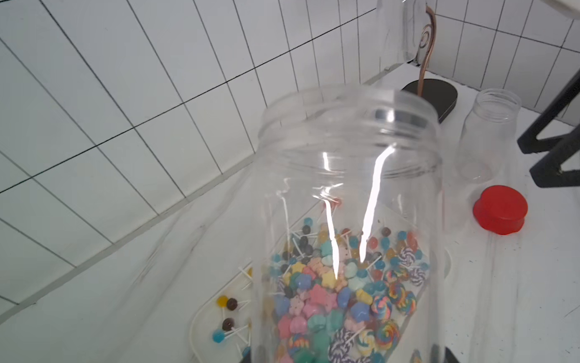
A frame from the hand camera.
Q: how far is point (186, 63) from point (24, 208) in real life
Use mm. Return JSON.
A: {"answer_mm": 281}
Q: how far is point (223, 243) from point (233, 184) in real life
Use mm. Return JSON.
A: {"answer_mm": 115}
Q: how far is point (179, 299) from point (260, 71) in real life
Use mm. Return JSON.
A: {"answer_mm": 378}
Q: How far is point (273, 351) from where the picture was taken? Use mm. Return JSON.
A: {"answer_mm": 62}
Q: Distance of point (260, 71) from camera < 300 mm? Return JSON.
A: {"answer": false}
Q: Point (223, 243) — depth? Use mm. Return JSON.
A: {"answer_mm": 456}
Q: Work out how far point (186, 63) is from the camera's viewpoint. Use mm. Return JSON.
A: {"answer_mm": 478}
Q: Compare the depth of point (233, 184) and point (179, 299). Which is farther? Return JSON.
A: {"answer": "point (233, 184)"}
